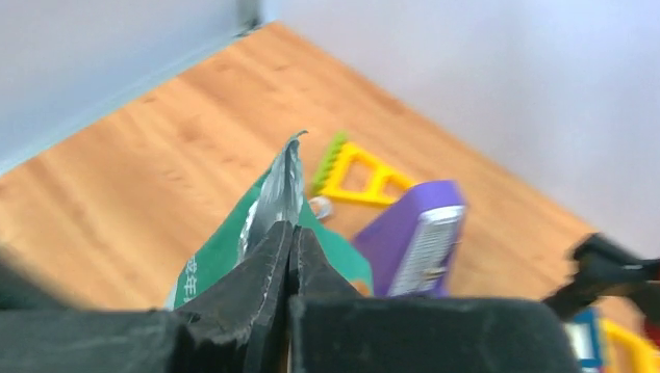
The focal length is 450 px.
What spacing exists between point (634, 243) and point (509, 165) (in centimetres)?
17.9

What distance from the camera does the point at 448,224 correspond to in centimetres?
35.4

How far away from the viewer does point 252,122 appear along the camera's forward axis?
25.10 inches

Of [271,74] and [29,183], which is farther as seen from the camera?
[271,74]

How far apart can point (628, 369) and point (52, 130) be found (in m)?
0.768

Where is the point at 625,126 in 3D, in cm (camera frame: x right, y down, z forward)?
(32.9, -6.8, 50.9)

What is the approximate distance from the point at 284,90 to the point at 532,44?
344mm

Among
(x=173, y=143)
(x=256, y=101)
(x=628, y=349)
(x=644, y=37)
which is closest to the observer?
(x=644, y=37)

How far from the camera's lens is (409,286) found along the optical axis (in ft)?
1.399

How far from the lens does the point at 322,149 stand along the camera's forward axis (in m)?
0.624

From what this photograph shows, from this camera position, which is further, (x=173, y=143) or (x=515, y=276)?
(x=173, y=143)

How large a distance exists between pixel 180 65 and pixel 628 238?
0.685m

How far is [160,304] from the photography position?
0.470m

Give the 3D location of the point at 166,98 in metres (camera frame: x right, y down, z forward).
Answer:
(-0.241, -0.130, 0.643)

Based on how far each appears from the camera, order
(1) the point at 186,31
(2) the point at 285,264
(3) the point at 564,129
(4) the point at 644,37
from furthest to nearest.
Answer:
(1) the point at 186,31, (3) the point at 564,129, (4) the point at 644,37, (2) the point at 285,264

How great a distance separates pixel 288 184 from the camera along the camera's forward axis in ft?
0.499

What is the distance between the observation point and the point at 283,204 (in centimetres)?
14.8

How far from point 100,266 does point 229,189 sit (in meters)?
0.173

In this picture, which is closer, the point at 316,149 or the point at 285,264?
the point at 285,264

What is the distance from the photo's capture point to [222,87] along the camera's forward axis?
0.669m

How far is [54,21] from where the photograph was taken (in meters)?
0.533

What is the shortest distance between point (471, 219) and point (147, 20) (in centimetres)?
53.6

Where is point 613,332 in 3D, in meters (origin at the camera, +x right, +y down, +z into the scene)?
(0.311, 0.161, 0.503)
